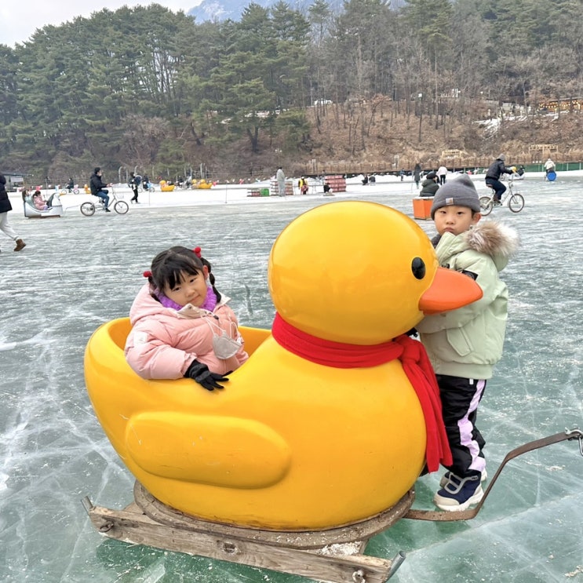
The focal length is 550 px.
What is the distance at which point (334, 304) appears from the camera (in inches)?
60.6

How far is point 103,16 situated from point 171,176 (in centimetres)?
2437

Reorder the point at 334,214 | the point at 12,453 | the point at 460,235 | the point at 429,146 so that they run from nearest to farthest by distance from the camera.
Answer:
the point at 334,214 → the point at 460,235 → the point at 12,453 → the point at 429,146

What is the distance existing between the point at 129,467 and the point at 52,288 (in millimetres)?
4535

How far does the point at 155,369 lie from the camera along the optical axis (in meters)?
1.71

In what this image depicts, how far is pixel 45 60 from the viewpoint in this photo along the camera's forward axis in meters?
55.2

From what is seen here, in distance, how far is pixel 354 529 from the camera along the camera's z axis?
1.79 metres

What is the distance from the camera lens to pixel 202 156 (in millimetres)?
52156

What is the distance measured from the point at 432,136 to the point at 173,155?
78.7 ft

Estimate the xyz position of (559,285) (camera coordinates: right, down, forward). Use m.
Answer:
(2.54, -0.06, 5.17)

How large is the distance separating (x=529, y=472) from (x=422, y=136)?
52.1m

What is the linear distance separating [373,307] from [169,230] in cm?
975

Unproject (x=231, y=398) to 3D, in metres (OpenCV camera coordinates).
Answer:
(-0.19, 0.33, 1.70)

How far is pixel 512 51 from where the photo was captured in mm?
56031

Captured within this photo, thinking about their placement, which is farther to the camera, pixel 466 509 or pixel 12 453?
pixel 12 453

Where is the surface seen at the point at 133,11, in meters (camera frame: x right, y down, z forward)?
(-17.20, -30.55, 59.66)

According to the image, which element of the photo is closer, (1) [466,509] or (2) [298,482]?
(2) [298,482]

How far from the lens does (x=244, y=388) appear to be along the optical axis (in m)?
1.70

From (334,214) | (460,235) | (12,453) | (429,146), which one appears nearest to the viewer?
(334,214)

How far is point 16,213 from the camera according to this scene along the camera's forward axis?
62.5 feet

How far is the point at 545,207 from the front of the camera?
12312 millimetres

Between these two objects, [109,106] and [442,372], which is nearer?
[442,372]

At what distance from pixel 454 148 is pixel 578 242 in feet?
146
